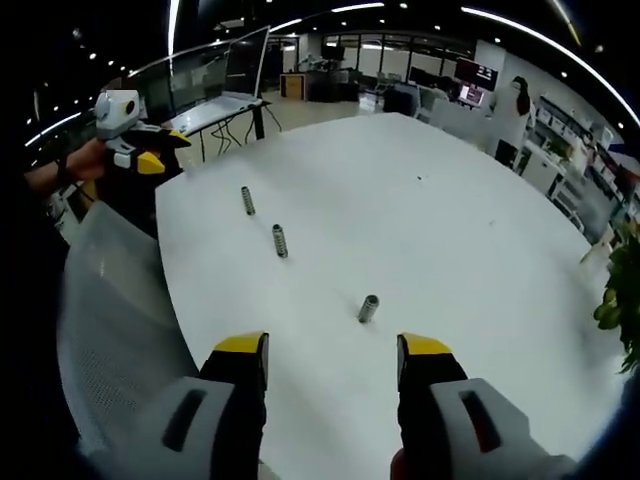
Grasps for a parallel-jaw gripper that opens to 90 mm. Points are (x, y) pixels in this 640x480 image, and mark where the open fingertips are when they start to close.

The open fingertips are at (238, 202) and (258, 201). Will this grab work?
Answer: Yes

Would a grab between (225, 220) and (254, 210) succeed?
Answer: No

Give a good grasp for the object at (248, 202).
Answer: [[234, 202], [262, 201]]

